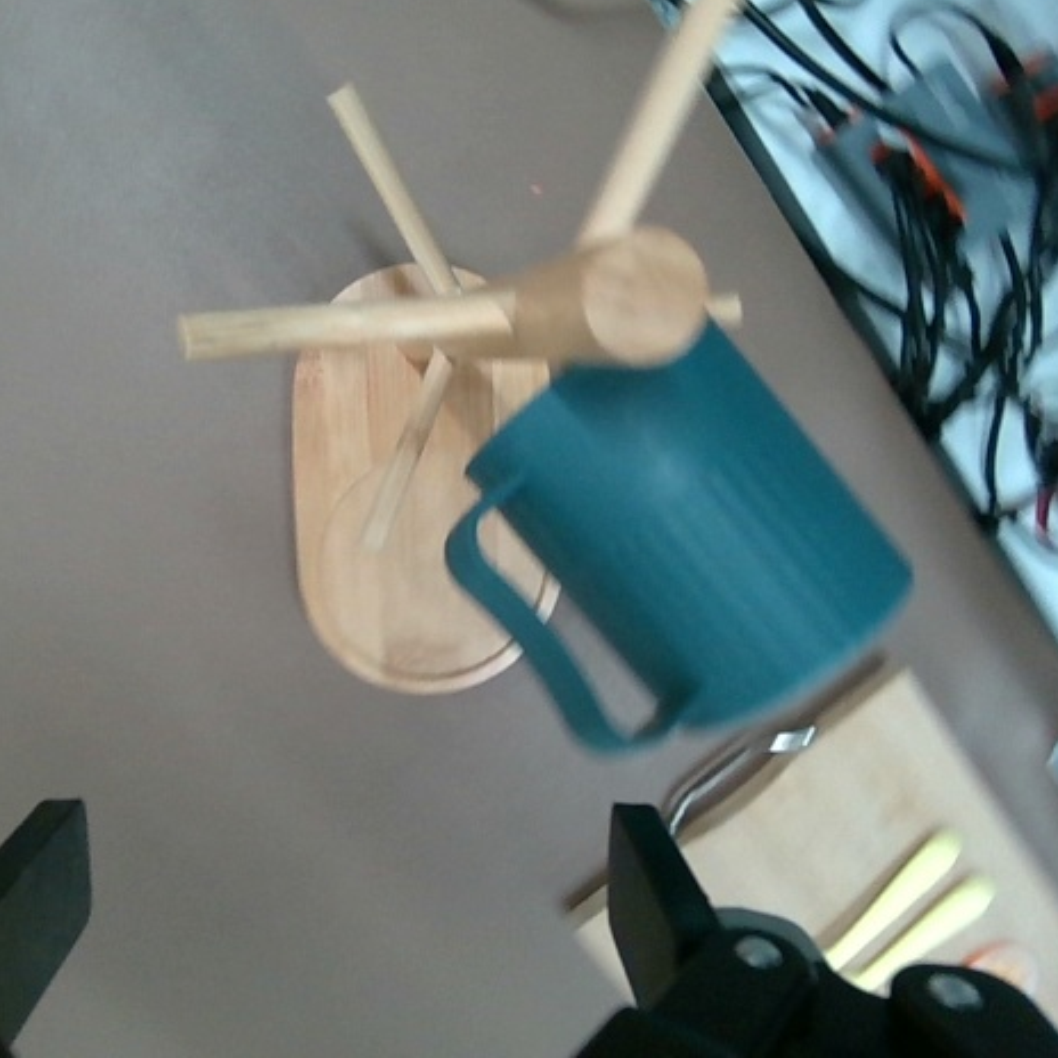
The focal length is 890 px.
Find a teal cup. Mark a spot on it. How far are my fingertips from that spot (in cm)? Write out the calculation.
Where the fingertips would meet: pixel (348, 854), depth ≈ 16.4 cm
Teal cup: pixel (666, 489), depth ≈ 21.0 cm
Ahead = object depth - fingertip depth = 21.0 - 16.4 = 4.6 cm
Right of the fingertips ≈ 7.3 cm
Down from the fingertips ≈ -7.0 cm
Distance = √(ahead² + right² + down²) = √(4.6² + 7.3² + (-7.0)²) = 11.1 cm
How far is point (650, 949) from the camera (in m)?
0.124
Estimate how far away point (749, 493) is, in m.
0.207
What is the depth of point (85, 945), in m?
0.476
